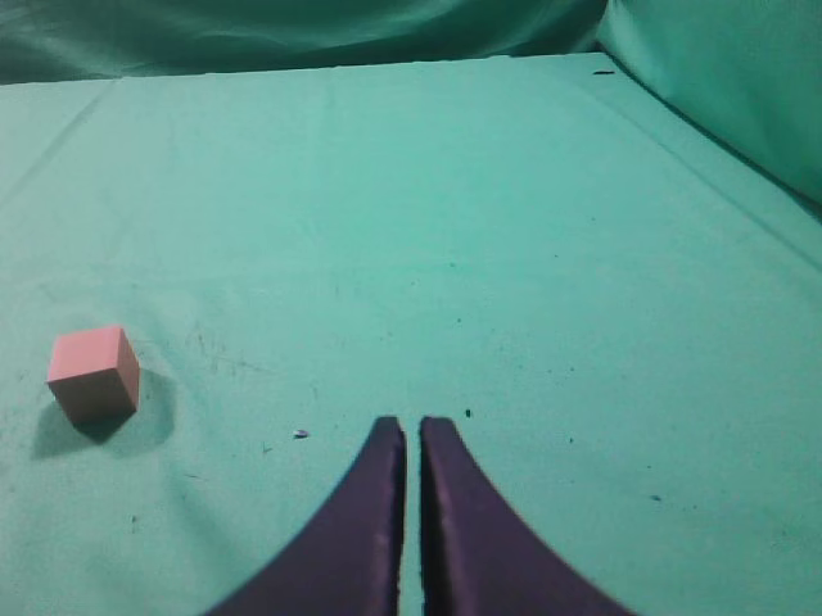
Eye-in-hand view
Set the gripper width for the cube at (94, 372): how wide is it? About 0.041 metres.
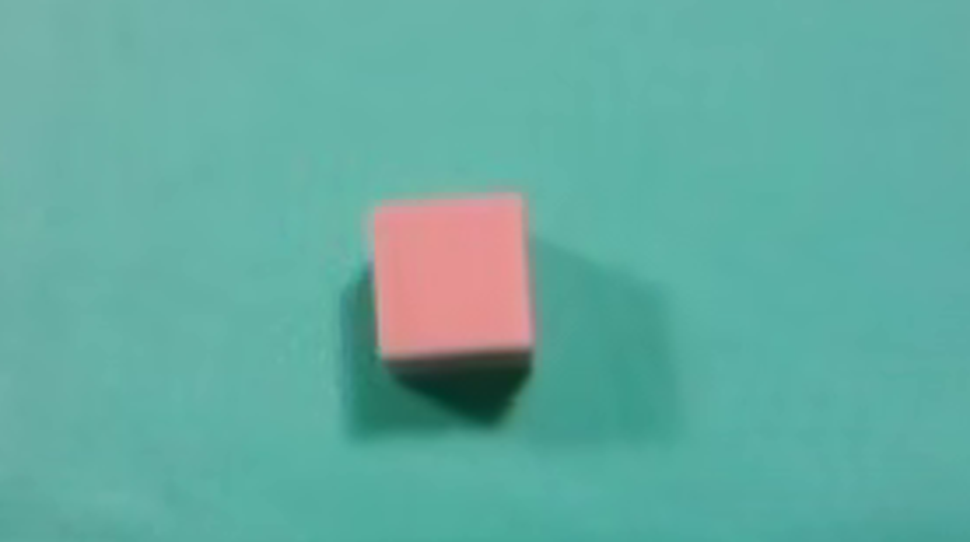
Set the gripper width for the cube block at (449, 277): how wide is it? About 0.030 metres.
